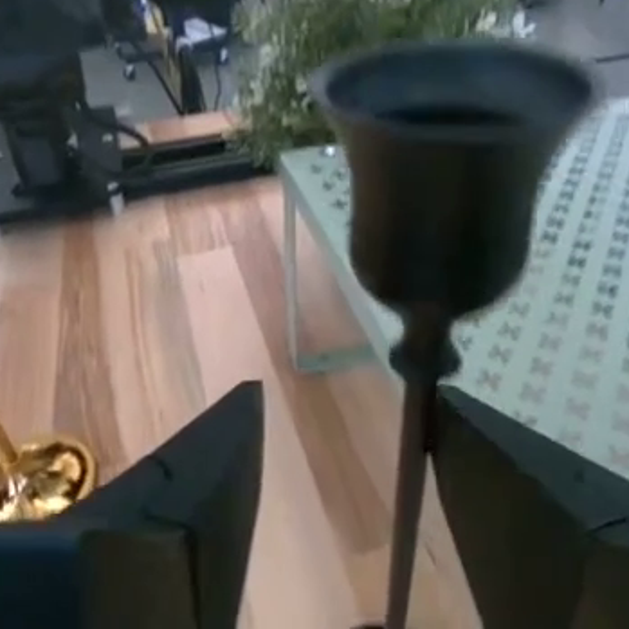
what is distance of the cup at [453, 152] to the camera about 6.9 cm
the move, not forward, that aims the claw at the cup at [453, 152]? right 0.9 cm, up 4.8 cm
